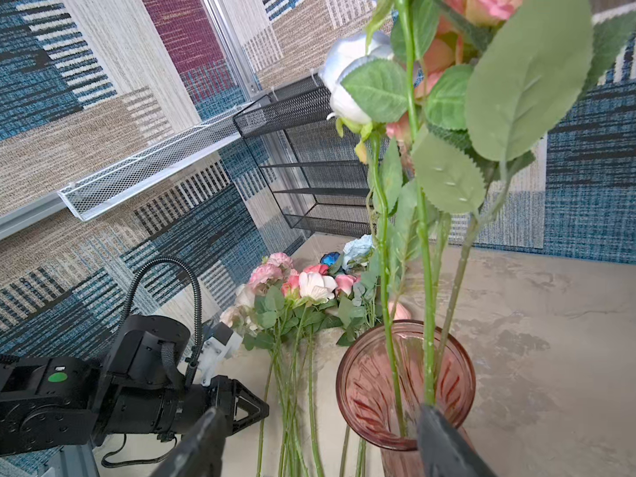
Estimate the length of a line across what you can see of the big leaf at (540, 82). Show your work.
Actual span ~ 4.5 cm
Endpoints: (487, 49), (573, 103)
Span in the image = sqrt((573 - 487)**2 + (103 - 49)**2) = 102 px
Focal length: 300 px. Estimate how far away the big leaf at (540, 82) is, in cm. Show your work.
Distance = focal length * actual span / span in the image = 300 * 4.5 / 102 = 13.2 cm
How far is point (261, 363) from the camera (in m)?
0.593
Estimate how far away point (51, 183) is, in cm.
55.2
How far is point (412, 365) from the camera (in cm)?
25.5
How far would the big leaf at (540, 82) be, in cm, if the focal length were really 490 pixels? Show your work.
Distance = focal length * actual span / span in the image = 490 * 4.5 / 102 = 21.6 cm
